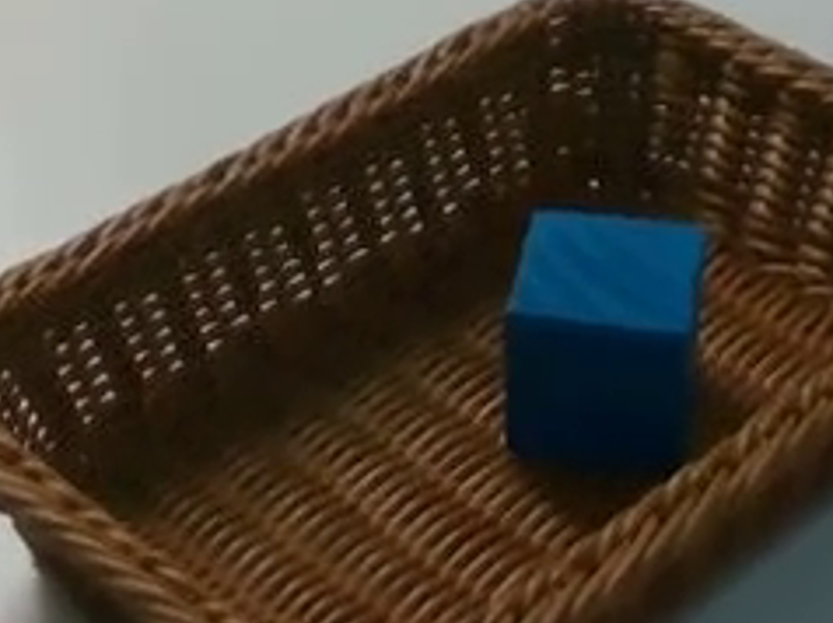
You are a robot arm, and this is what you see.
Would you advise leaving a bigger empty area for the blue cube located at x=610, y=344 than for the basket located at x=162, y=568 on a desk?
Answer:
no
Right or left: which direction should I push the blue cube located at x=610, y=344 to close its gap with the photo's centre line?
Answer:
left
